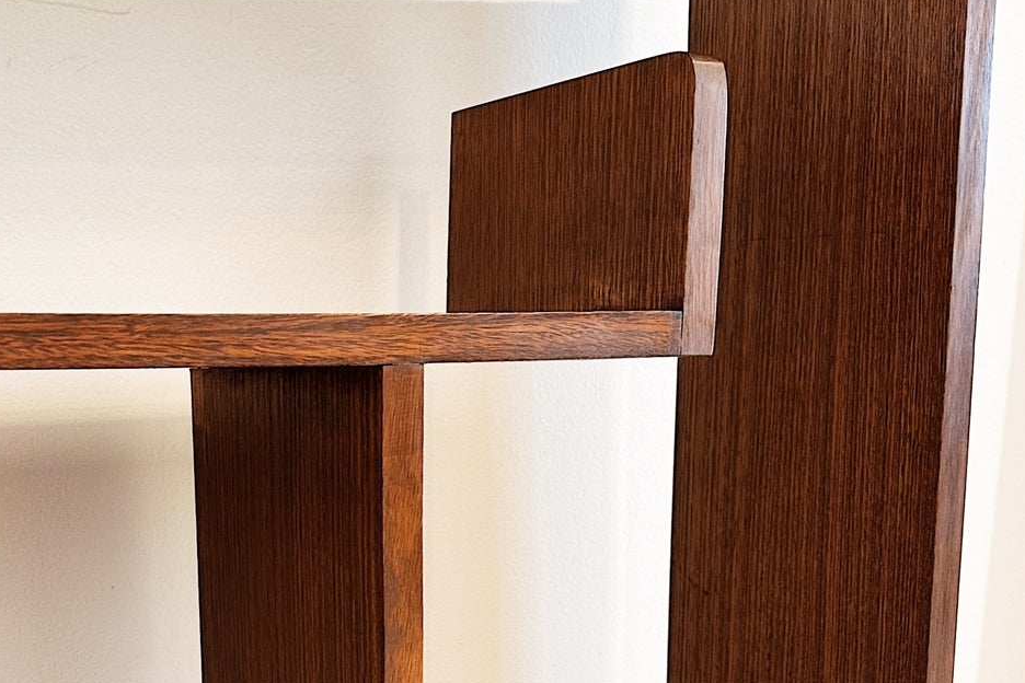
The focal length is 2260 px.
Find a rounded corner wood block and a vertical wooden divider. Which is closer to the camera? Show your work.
Rounded corner wood block: pixel (595, 194), depth ≈ 104.4 cm
Vertical wooden divider: pixel (825, 540), depth ≈ 115.6 cm
Compare the depths: 104.4 < 115.6
Answer: rounded corner wood block
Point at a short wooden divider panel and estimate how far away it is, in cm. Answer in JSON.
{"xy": [314, 636], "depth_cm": 103.2}
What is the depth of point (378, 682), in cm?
98.3
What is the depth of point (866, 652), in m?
1.14
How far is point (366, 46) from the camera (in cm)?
117.9
